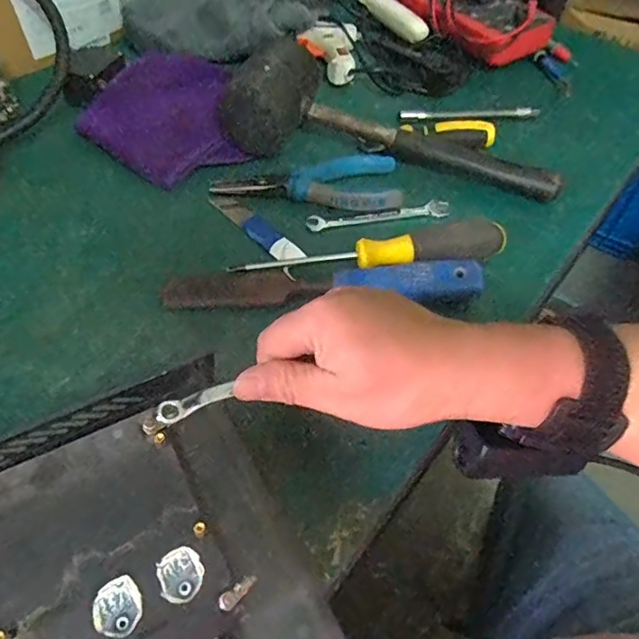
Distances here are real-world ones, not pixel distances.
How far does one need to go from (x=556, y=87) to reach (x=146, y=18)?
0.44 metres

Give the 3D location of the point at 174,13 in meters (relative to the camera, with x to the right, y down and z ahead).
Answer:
(-0.153, -0.323, 0.546)

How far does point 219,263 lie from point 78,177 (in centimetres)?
16.6

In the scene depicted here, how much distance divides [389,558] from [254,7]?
58.5cm

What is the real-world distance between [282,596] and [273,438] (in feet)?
0.28

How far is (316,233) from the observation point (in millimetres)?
417

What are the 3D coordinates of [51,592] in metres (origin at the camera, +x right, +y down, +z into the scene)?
(-0.113, 0.115, 0.219)

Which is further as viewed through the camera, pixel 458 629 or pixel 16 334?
pixel 458 629

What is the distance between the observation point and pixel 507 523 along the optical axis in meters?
0.53

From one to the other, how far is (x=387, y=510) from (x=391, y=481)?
1.7cm

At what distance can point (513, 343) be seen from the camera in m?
0.25

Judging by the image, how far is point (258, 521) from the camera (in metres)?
0.28

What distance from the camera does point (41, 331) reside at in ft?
1.17

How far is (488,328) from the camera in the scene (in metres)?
0.26

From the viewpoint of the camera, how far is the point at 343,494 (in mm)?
301

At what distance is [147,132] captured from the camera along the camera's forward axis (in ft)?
1.54

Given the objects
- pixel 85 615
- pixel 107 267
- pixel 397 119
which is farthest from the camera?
pixel 397 119

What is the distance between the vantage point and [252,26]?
1.778 ft

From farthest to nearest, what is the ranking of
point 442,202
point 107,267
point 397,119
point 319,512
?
point 397,119, point 442,202, point 107,267, point 319,512

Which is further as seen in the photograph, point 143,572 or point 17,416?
point 17,416

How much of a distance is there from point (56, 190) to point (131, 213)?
0.07m

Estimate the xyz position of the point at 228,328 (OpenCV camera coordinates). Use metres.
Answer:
(-0.063, 0.007, 0.359)

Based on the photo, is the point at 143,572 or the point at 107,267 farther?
the point at 107,267
